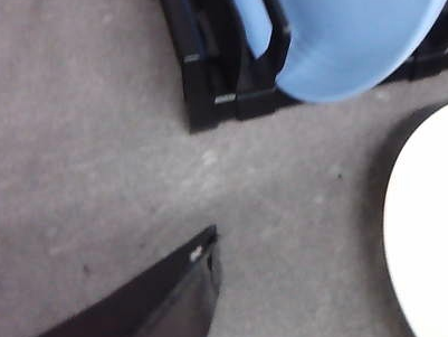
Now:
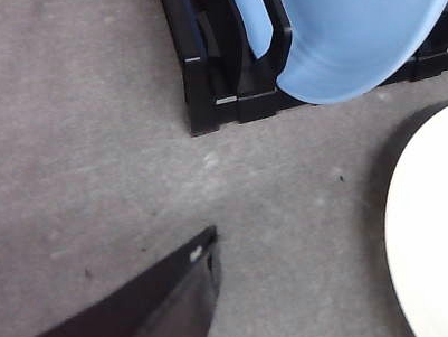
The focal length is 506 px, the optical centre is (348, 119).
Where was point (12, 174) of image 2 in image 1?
[11, 171]
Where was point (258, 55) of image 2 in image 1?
[257, 54]
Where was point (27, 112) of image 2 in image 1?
[26, 110]
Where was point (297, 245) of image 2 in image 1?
[296, 243]
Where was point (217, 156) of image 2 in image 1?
[216, 153]
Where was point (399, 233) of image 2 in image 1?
[397, 231]
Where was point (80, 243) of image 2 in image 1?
[79, 240]
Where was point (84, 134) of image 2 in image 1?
[83, 132]
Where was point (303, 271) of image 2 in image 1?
[301, 269]
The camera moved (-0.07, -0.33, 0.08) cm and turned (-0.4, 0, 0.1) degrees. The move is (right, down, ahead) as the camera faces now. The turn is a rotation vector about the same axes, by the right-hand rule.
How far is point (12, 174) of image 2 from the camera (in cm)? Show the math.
In image 1: (11, 171)
Lens distortion: small
Corrected for the turn = (11, 171) rotated by (0.4, 0, -0.1) degrees = (11, 168)
Disparity in y = 168 - 174 = -6 px, too small to triangulate
Estimated depth: about 27.7 cm
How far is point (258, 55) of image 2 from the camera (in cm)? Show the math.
In image 1: (257, 54)
Lens distortion: small
Corrected for the turn = (257, 54) rotated by (0.4, 0, -0.1) degrees = (257, 51)
Disparity in y = 51 - 55 = -4 px, too small to triangulate
Estimated depth: about 32.1 cm
